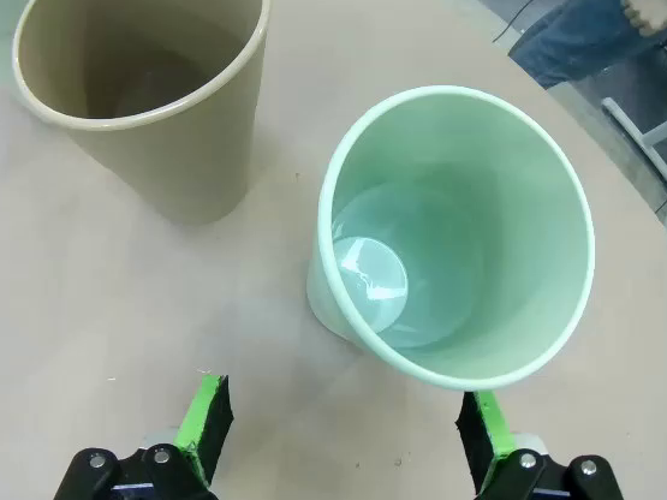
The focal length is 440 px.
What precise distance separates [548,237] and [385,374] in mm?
156

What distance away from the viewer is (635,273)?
0.311 meters

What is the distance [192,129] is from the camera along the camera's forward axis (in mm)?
118

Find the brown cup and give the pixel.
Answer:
(143, 71)

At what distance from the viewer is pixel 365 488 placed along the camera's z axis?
9.76 inches

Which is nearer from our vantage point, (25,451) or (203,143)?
(203,143)

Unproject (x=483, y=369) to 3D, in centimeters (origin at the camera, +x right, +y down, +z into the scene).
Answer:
(4.5, 3.5, 11.9)

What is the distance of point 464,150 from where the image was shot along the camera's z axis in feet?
0.479

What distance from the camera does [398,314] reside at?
0.257 metres

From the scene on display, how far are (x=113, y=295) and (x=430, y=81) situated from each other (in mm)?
270

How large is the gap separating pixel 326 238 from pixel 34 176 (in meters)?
0.255

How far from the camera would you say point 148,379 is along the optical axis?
23.9 centimetres

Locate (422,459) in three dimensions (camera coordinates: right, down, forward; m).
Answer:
(0.060, 0.138, 0.257)

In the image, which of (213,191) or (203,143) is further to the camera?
(213,191)

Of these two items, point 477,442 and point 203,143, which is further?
point 203,143

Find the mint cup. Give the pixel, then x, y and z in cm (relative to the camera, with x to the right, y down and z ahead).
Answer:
(456, 233), at (5.7, -0.8, 19.6)

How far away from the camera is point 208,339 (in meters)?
0.249

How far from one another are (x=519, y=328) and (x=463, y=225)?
6.3 cm

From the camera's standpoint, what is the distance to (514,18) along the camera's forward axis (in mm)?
1528
